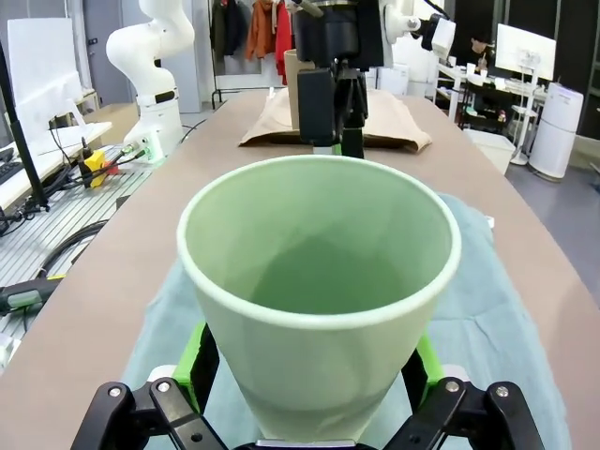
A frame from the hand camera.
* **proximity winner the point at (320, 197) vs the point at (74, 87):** The point at (320, 197)
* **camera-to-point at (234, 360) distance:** 0.087 m
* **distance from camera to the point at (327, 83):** 0.246 m
